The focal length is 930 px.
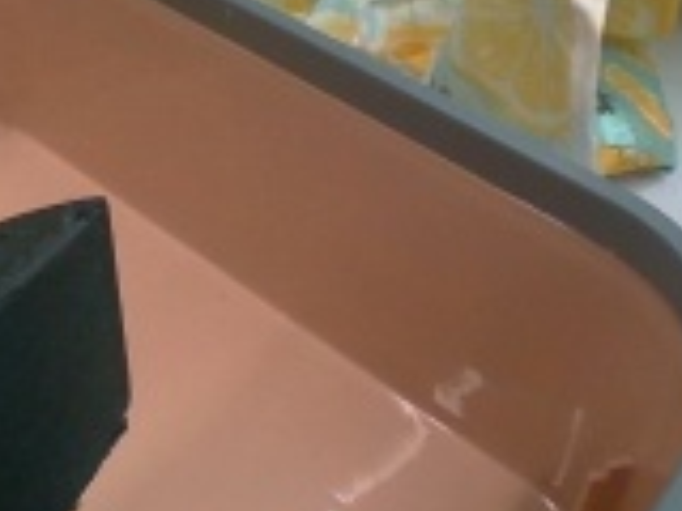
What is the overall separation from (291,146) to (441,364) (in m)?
0.061

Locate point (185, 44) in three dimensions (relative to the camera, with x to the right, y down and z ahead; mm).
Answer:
(-36, -50, 222)

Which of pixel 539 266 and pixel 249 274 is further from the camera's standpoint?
pixel 249 274

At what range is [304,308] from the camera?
24.7 cm

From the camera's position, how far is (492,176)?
0.173m

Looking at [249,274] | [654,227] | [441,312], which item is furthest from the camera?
[249,274]

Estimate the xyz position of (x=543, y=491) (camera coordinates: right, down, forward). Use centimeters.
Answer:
(4.7, 5.4, 21.4)

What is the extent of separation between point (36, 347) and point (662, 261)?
10.7 cm

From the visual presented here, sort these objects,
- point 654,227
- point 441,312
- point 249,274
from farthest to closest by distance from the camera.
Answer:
point 249,274
point 441,312
point 654,227

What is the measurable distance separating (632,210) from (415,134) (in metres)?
0.048

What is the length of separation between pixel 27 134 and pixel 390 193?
0.153 m

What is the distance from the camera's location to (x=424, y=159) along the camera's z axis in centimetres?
18.4

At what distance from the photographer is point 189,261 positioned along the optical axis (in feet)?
0.884

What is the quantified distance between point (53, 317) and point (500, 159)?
0.108 metres

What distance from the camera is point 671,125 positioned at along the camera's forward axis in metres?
0.303

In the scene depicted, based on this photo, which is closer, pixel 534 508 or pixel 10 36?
pixel 534 508

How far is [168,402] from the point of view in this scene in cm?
23.9

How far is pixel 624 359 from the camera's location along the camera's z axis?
171 mm

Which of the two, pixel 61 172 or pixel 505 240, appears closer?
pixel 505 240

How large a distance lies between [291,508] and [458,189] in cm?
8.5

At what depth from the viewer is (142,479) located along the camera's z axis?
0.225 m

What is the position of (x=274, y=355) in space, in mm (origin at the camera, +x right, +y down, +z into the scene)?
(-16, 25, 246)

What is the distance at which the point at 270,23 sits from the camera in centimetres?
19.7
